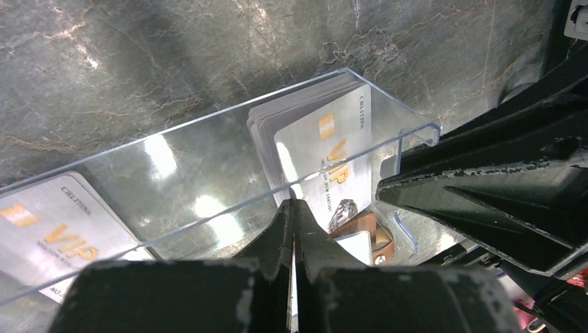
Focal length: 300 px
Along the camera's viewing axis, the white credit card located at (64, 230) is 5.6 inches out.
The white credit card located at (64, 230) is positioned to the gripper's left.
